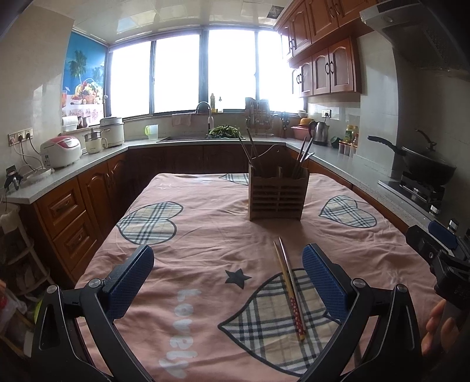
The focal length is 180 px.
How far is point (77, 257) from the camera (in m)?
0.76
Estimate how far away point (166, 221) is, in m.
0.43
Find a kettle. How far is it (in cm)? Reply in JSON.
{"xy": [317, 129], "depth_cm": 145.8}
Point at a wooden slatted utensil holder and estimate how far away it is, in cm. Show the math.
Pixel: (275, 194)
Edges: (278, 145), (278, 217)
Size in pixels = 217 − 145 = 72 px
True size ≈ 18.6 cm
Depth = focal length × true size ÷ size in pixels = 180 × 18.6 ÷ 72 = 46.5 cm
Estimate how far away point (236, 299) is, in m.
0.24
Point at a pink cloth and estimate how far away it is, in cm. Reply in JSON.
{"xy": [178, 308], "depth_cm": 21.9}
